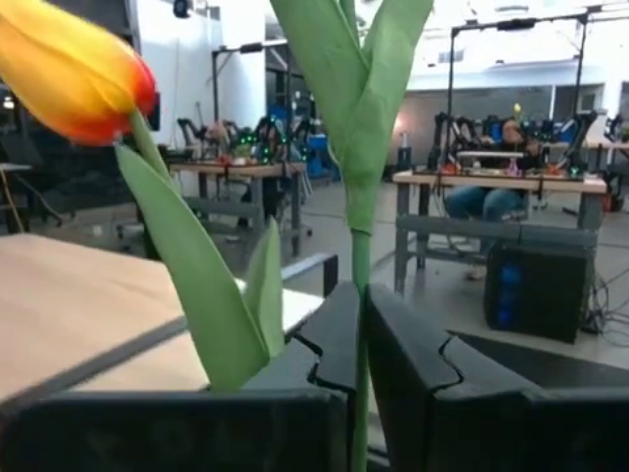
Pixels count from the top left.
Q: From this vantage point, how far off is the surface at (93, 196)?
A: ~14.1 ft
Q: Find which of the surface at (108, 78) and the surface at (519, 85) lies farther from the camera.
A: The surface at (519, 85)
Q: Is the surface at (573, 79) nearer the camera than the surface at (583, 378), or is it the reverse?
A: The surface at (583, 378)
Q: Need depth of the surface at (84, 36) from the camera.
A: ~0.4 ft
